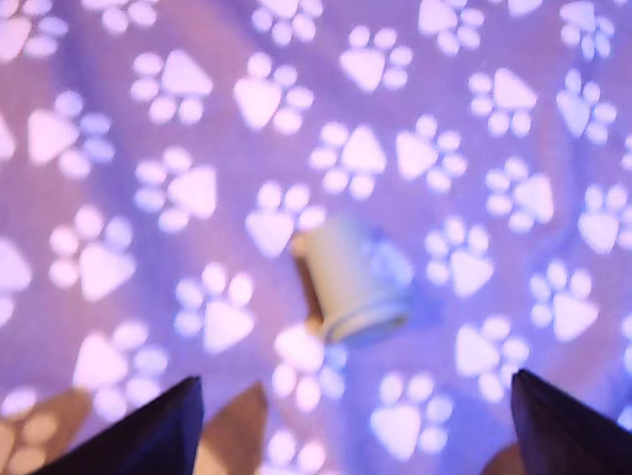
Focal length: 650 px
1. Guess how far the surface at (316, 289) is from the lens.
Around 245 millimetres
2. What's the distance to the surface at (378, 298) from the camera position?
Around 233 millimetres
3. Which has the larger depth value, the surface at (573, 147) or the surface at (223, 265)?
The surface at (573, 147)
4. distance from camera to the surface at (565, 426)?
Around 99 millimetres
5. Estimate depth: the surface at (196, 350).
Around 243 millimetres
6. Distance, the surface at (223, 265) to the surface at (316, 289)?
Around 38 millimetres
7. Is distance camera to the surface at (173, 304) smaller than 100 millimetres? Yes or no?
No
